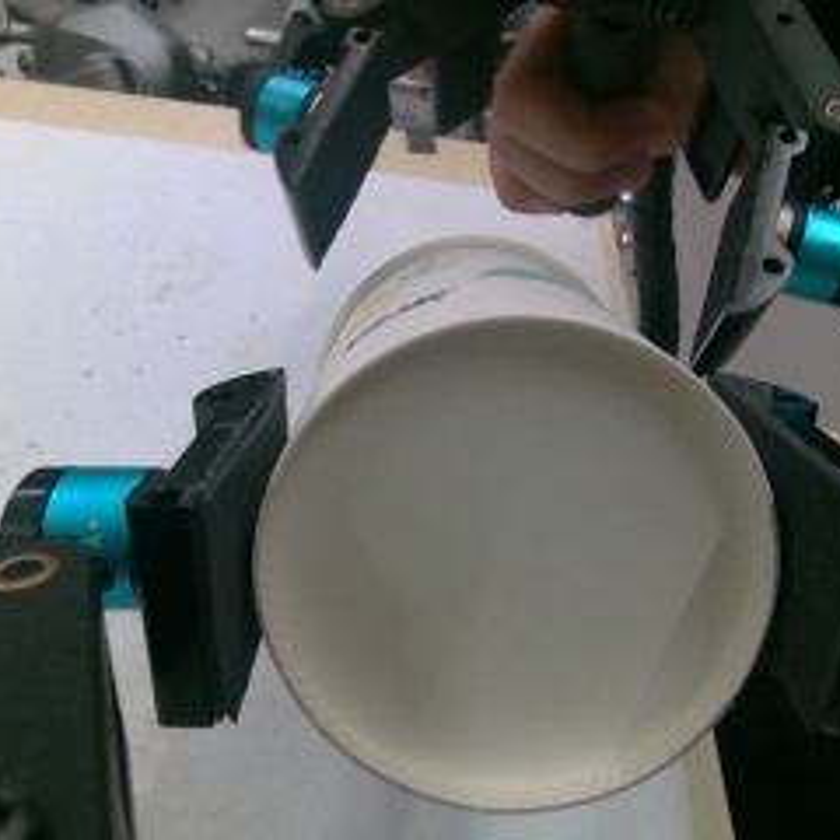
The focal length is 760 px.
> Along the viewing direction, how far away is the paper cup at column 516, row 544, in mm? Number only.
79
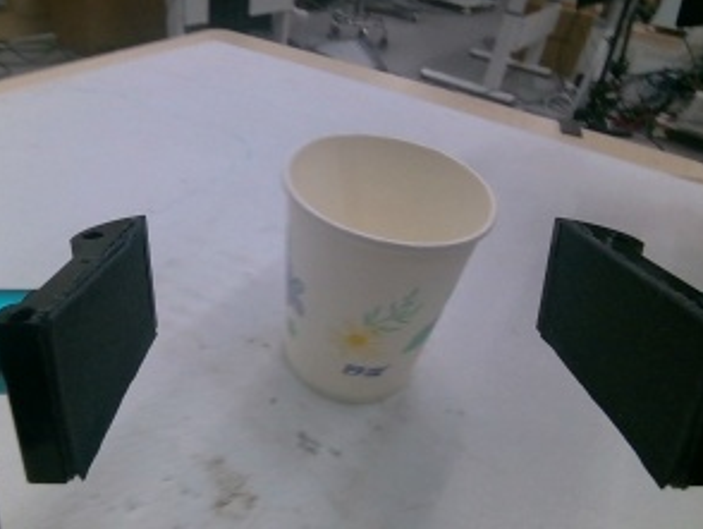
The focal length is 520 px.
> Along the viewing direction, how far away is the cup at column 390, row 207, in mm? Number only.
203
